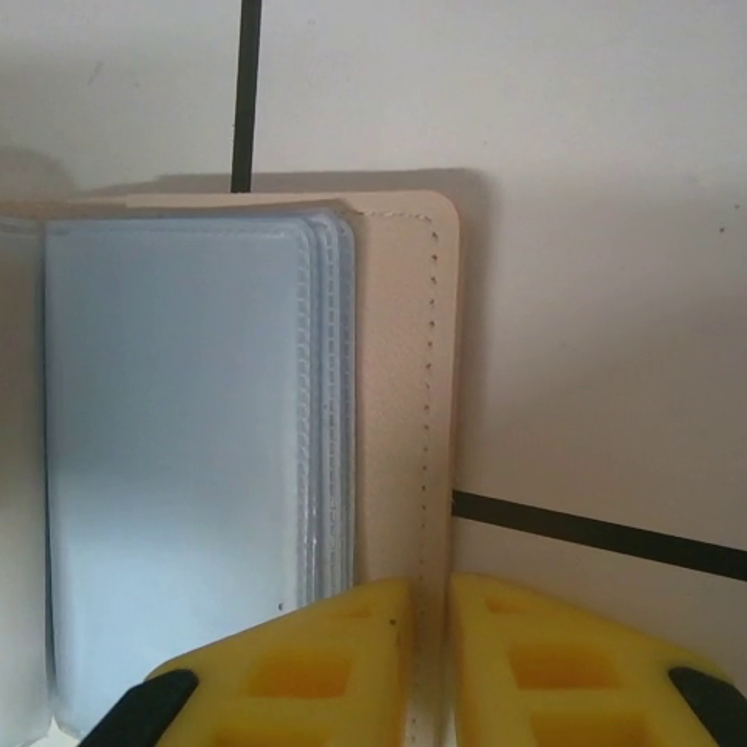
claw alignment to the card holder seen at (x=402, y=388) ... 0.2 in left, 1.3 in up.
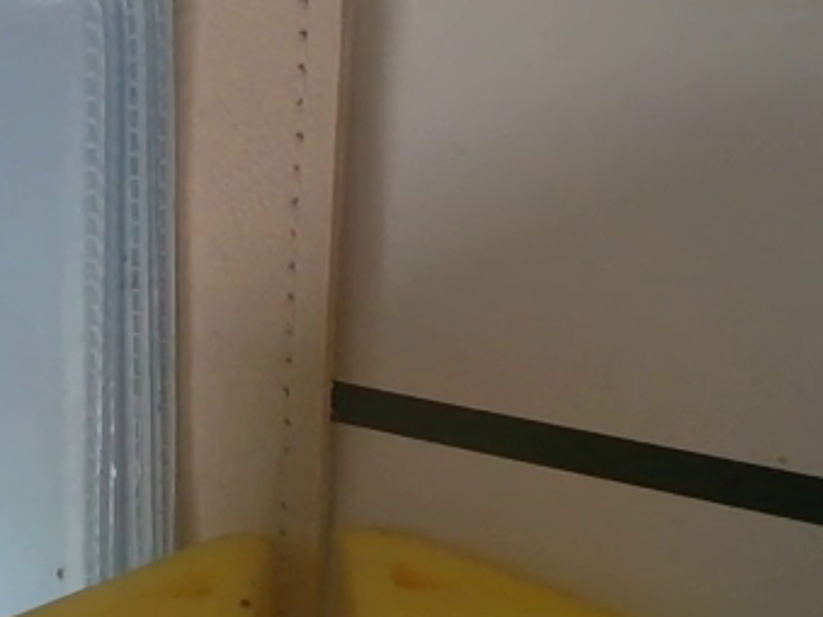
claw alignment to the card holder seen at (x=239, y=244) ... 0.2 in left, 1.2 in up.
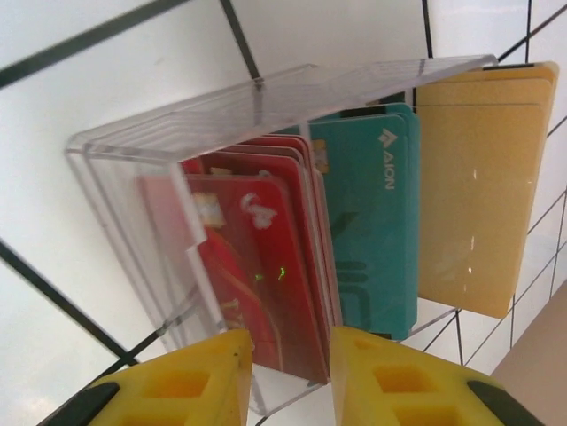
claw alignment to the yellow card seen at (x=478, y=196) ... 2.6 in right, 1.0 in up.
